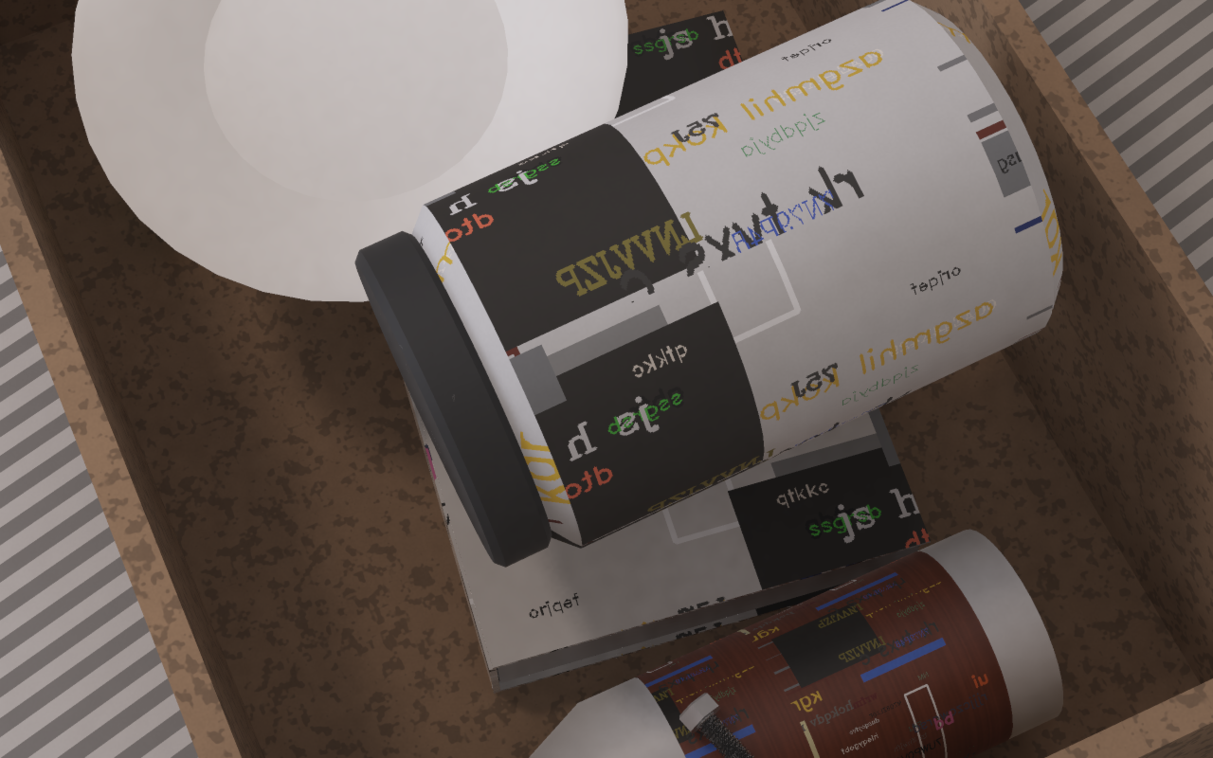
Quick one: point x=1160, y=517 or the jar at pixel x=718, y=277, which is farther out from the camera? point x=1160, y=517
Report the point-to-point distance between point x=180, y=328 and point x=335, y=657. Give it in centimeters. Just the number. 11.6
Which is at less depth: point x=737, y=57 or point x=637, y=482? point x=637, y=482
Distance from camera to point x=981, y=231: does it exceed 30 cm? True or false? true
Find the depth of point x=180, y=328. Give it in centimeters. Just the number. 64.2
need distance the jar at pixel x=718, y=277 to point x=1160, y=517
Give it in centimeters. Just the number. 17.2
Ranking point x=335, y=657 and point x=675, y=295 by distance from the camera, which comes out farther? point x=335, y=657
